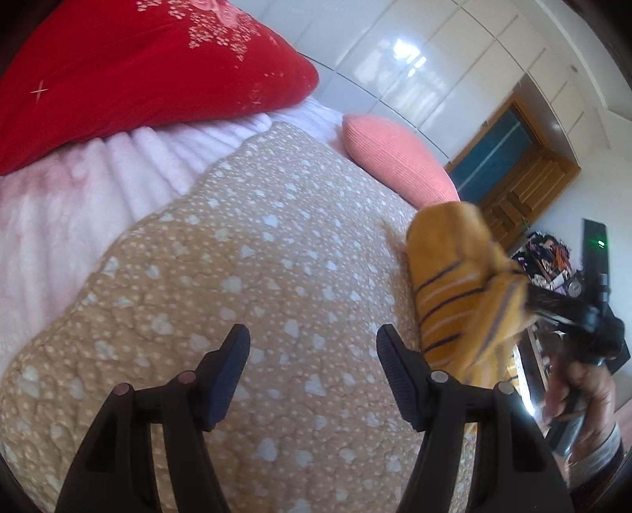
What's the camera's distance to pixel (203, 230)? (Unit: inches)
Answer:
7.4 in
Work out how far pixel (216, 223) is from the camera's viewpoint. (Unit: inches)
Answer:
8.0 in
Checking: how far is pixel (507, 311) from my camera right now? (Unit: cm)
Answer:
16.6 cm
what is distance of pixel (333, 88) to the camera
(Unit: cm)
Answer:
162.7 cm
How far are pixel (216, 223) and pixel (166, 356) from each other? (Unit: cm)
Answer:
12.5 cm
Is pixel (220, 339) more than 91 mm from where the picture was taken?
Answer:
yes
